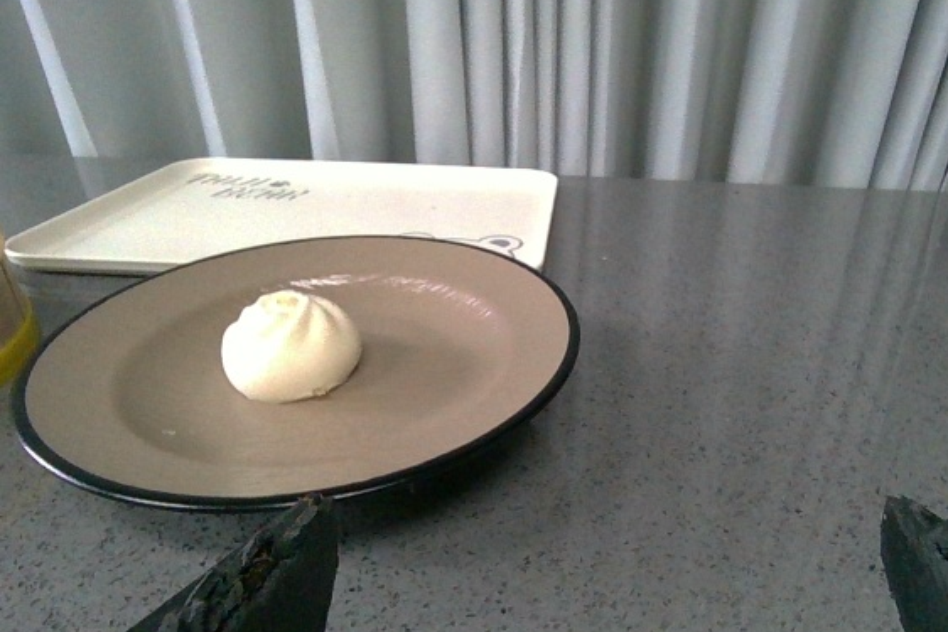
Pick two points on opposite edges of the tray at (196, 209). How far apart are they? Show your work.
Physical size: about 40.4 cm
Edge pixels: (52, 218), (551, 209)
Size in pixels = sqrt((551 - 52)^2 + (218 - 209)^2) = 499 px
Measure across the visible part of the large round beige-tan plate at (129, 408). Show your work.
Physical size: about 20.9 cm
Edge pixels: (15, 416), (577, 327)
Size in pixels = sqrt((577 - 15)^2 + (416 - 327)^2) = 569 px
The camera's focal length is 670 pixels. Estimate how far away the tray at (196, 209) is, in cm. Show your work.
Depth = focal length * physical size / size in pixels = 670 * 40.4 / 499 = 54.2 cm
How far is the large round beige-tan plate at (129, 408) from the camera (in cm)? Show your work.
Depth = focal length * physical size / size in pixels = 670 * 20.9 / 569 = 24.6 cm
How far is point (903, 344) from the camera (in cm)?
39.1
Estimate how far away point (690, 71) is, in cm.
65.1
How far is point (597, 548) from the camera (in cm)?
24.6
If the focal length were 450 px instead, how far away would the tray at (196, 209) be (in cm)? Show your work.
Depth = focal length * physical size / size in pixels = 450 * 40.4 / 499 = 36.4 cm
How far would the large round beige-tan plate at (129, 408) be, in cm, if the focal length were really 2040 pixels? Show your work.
Depth = focal length * physical size / size in pixels = 2040 * 20.9 / 569 = 74.9 cm
